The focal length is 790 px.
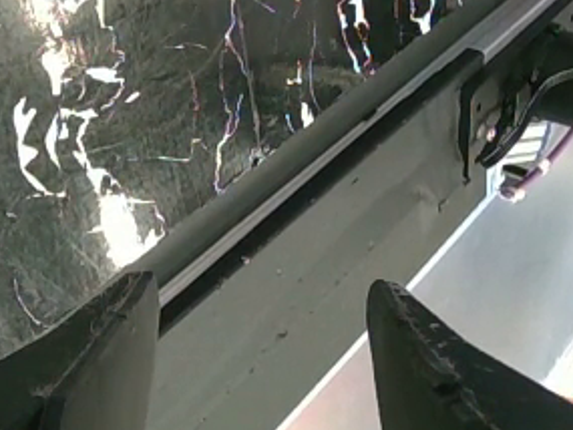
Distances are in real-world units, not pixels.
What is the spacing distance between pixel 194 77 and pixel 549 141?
41.6 cm

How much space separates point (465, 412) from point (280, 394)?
351mm

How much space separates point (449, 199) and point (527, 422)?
44.7cm

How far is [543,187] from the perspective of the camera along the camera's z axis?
0.673 meters

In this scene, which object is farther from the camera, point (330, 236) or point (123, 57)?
point (330, 236)

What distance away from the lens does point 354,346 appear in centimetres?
48.0

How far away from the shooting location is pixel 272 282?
1.267ft

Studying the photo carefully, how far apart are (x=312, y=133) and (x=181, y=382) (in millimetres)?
131

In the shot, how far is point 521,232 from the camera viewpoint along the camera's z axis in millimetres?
668

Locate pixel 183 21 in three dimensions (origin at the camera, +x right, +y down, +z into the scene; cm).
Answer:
(-3.8, -7.1, 28.5)

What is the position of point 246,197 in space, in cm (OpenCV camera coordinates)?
(-1.8, -0.8, 35.3)

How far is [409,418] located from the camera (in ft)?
0.359

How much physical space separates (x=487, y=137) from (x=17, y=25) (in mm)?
351

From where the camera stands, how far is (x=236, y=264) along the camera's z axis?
36.2 cm

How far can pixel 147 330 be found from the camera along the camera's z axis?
0.138 m

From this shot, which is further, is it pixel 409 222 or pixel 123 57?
pixel 409 222

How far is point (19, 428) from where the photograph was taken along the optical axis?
2.95 inches

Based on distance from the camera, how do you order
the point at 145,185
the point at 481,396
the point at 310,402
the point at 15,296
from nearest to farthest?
the point at 481,396
the point at 15,296
the point at 145,185
the point at 310,402

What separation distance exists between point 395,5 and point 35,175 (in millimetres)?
217

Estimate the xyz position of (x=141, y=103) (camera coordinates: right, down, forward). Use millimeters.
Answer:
(-52, -40, 282)

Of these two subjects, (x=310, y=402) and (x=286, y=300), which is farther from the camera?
(x=310, y=402)

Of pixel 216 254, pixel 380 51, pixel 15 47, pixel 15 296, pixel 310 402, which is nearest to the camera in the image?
pixel 15 47

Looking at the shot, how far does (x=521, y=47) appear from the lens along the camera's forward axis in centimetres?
51.6
